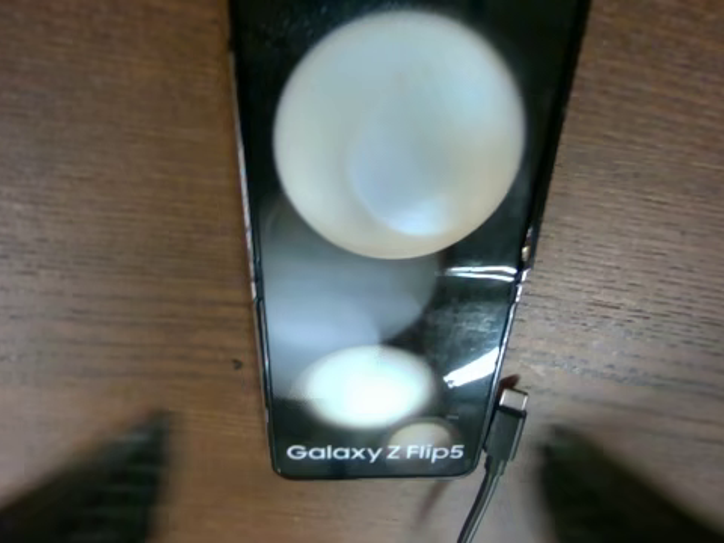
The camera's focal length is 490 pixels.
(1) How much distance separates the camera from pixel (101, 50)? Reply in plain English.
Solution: Pixel (101, 50) appears at a camera distance of 10.5 centimetres.
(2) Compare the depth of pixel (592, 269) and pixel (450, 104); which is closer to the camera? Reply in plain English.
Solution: Between pixel (592, 269) and pixel (450, 104), the one that comes first in depth is pixel (450, 104).
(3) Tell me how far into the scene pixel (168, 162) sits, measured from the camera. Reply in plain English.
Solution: Pixel (168, 162) has a depth from the camera of 11.7 centimetres.
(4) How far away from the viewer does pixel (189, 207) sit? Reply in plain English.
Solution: Looking through the camera, pixel (189, 207) is about 12.3 centimetres away.
